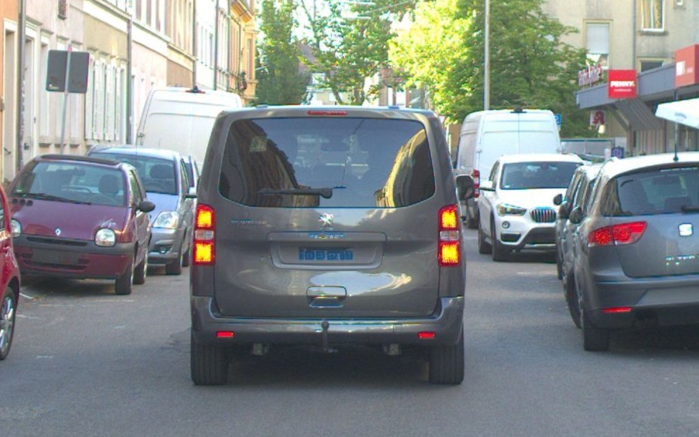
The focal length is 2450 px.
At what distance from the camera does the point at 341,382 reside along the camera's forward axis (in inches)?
671

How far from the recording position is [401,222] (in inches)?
617

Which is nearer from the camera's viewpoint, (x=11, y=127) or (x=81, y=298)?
(x=81, y=298)

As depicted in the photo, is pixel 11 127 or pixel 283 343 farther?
pixel 11 127

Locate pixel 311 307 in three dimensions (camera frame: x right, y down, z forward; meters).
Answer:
(-0.24, 0.57, 15.68)

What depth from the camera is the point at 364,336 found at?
1557 centimetres

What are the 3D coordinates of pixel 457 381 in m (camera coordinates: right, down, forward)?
(0.70, 1.04, 15.77)

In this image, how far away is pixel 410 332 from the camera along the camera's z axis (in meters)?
15.6

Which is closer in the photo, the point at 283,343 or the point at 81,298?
the point at 283,343

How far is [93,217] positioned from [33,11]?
17698 millimetres

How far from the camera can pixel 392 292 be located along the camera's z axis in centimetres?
1568

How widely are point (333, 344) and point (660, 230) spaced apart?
462 cm

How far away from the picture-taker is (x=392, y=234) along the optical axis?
51.4 ft

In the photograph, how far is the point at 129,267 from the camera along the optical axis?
86.7 feet

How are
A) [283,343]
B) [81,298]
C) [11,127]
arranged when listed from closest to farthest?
[283,343], [81,298], [11,127]

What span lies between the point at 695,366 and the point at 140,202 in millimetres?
10527

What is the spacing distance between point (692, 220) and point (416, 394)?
13.0 feet

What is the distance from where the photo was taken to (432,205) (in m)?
15.6

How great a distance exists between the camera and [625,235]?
19.5m

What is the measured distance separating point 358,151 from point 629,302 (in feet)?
13.9

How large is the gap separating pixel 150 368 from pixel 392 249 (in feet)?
10.7

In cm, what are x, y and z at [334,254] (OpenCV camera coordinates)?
(-9, 23, 1562)

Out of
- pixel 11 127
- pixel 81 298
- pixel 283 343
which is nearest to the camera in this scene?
pixel 283 343
